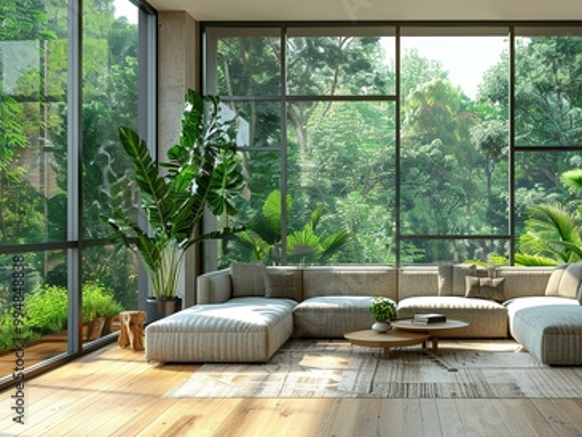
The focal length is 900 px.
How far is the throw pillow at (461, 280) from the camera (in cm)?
926.6
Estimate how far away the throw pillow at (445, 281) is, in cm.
928.9
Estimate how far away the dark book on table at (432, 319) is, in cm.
771.9
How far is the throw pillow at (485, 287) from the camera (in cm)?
905.5
